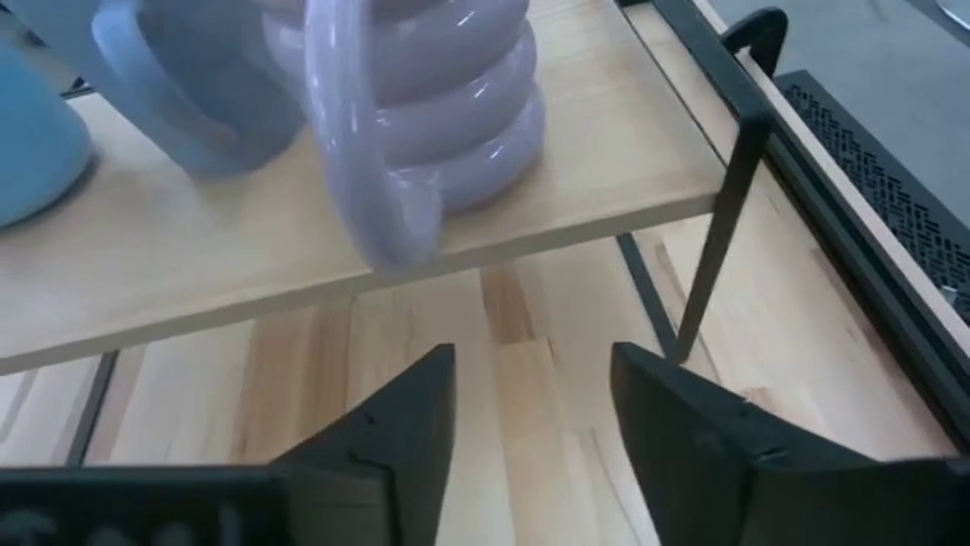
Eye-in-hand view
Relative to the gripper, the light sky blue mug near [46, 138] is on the left.
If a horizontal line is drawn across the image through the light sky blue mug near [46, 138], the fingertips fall below it.
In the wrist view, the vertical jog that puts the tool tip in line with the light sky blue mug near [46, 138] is 3.5 centimeters up.
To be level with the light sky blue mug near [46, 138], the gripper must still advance 14.2 centimeters.
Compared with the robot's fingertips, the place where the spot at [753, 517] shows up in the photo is lower.
